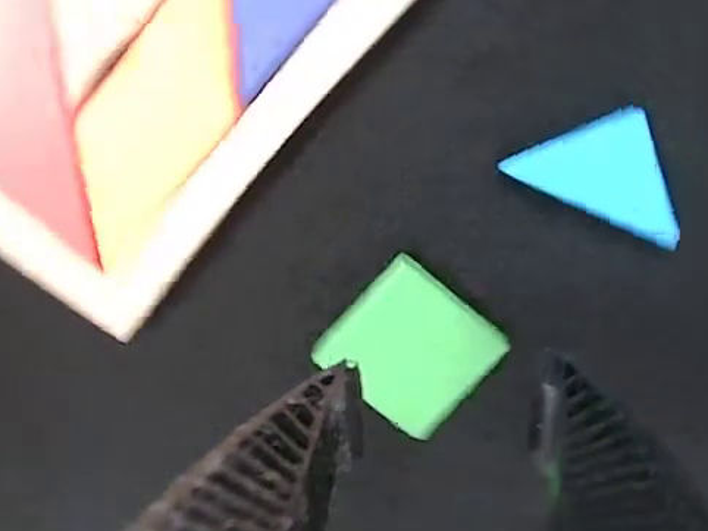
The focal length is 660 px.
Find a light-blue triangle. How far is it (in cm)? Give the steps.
Pixel: (605, 173)
Edge pixels: (584, 211), (633, 106)
Apparent size = sqrt((633 - 584)**2 + (211 - 106)**2) = 116 px
Actual size ~ 2.6 cm
Depth = focal length * actual size / apparent size = 660 * 2.6 / 116 = 14.8 cm
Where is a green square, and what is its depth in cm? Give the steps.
Pixel: (410, 341)
Edge pixels: (353, 302), (467, 395)
Apparent size = sqrt((467 - 353)**2 + (395 - 302)**2) = 147 px
Actual size ~ 3.8 cm
Depth = focal length * actual size / apparent size = 660 * 3.8 / 147 = 17.1 cm
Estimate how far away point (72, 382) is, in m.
0.174
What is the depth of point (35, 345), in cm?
17.0
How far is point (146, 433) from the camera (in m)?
0.180
